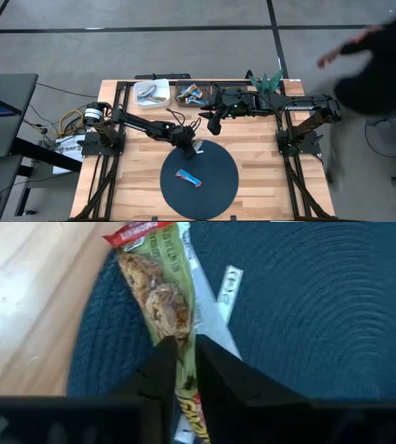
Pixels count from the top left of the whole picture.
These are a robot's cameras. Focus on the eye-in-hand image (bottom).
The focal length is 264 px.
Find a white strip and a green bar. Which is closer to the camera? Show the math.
White strip: at (229, 288), depth ≈ 14.8 cm
Green bar: at (160, 293), depth ≈ 11.7 cm
Comparison: 11.7 < 14.8
Closer to the camera: green bar
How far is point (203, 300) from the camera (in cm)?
14.0
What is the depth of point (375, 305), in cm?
17.8
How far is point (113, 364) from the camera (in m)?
0.126
